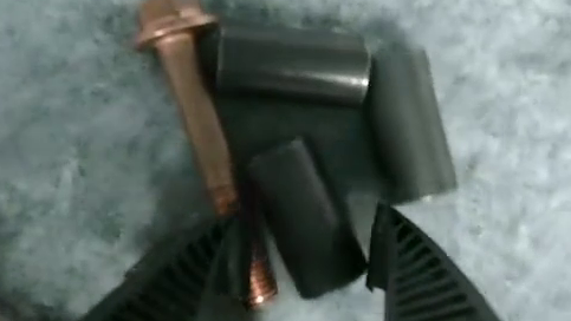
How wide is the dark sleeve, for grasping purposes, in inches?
Around 0.7 in.
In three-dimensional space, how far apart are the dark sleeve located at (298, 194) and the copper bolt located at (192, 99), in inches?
Around 1.3 in.
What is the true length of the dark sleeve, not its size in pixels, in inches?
Around 1.4 in.
